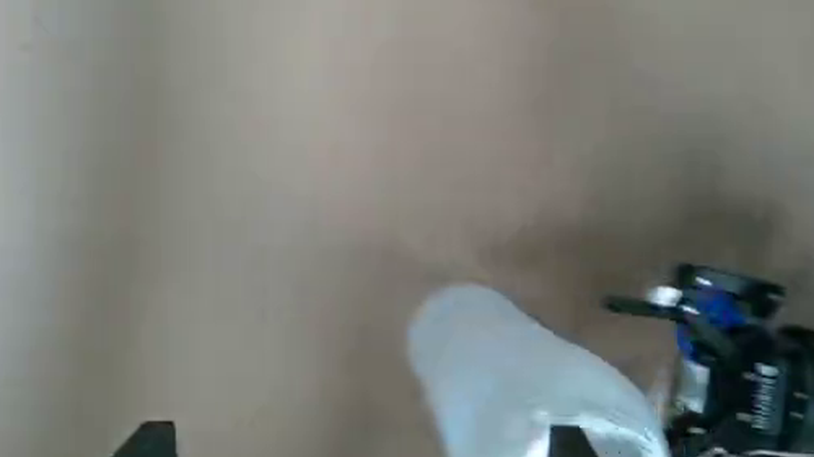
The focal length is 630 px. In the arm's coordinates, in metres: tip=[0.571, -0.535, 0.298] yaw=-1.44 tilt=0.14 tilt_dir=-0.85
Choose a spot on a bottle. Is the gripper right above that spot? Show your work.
Bottle: at (528, 438)
Going straight down, the gripper lands at: (346, 278)
Offset right in the picture ≈ 0.067 m
Offset up in the picture ≈ -0.037 m
Picture right, in the arm's axes = (cos(yaw), sin(yaw)) = (cos(-1.44), sin(-1.44)) = (0.130, -0.991)
Picture up, in the arm's axes = (-sin(yaw), cos(yaw)) = (0.991, 0.130)
Move = offset right * picture right + offset up * picture up = 0.067 * (0.130, -0.991) + (-0.037) * (0.991, 0.130) = (-0.028, -0.071) m
Target = tip + move = (0.571, -0.535) + (-0.028, -0.071) = (0.543, -0.606) m
Distance to move = sqrt((-0.028)^2 + (-0.071)^2) = 0.076 m
Lined up (within 0.02 m)? 0.076 >= 0.02, so no
